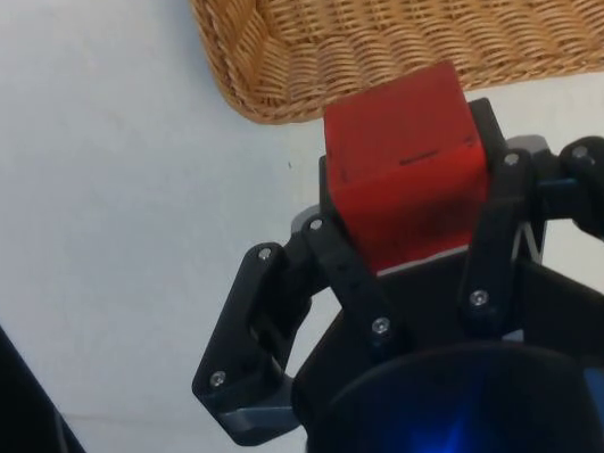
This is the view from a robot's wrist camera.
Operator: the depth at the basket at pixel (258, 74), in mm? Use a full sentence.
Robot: From the viewpoint of this photo, the basket at pixel (258, 74) is 453 millimetres away.
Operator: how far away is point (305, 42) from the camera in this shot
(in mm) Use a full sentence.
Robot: Point (305, 42) has a depth from the camera of 475 millimetres.
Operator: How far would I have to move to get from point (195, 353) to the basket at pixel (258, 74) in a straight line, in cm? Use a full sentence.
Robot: From point (195, 353) to the basket at pixel (258, 74) it is 33.3 centimetres.
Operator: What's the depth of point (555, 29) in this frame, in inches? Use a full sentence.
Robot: Measured from the camera, point (555, 29) is 17.6 inches away.
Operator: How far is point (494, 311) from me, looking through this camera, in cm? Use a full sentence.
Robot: Point (494, 311) appears at a camera distance of 13.0 centimetres.
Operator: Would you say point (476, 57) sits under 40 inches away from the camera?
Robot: yep
